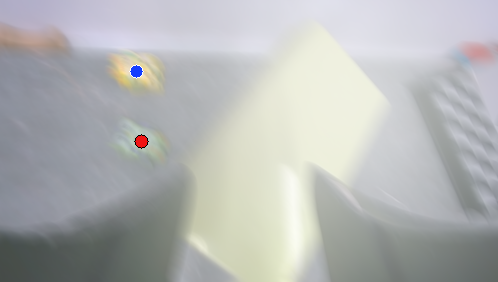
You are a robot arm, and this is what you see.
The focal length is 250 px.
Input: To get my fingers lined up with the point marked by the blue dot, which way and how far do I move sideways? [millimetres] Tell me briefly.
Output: Estimate: 185mm to the left.
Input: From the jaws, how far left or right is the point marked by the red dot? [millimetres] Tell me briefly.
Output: Looks like 167mm to the left.
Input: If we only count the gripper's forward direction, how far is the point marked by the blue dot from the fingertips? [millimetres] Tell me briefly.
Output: 268mm along the approach axis.
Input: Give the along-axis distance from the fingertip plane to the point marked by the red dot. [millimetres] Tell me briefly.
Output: About 166mm.
